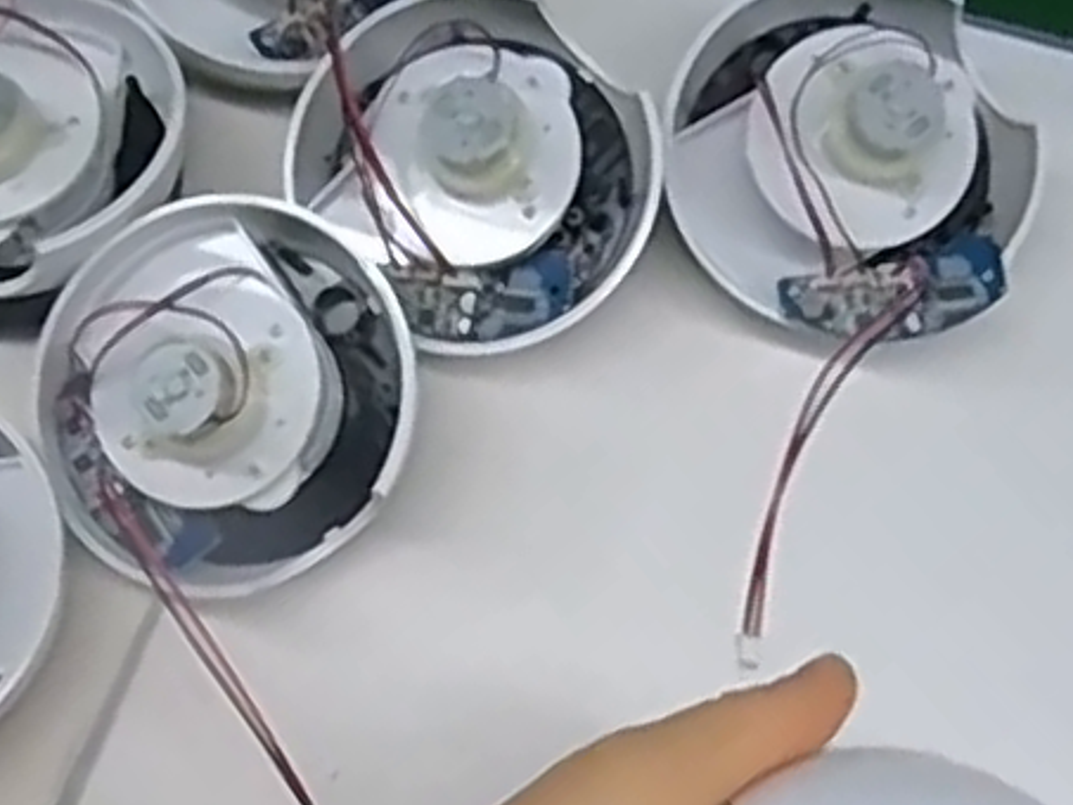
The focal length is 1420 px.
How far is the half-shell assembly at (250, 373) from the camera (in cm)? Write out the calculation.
Opposite edges: (227, 193), (227, 597)
Actual size ≈ 10.8 cm
Apparent size = 597 - 193 = 404 px
Depth = focal length * actual size / apparent size = 1420 * 10.8 / 404 = 38.0 cm
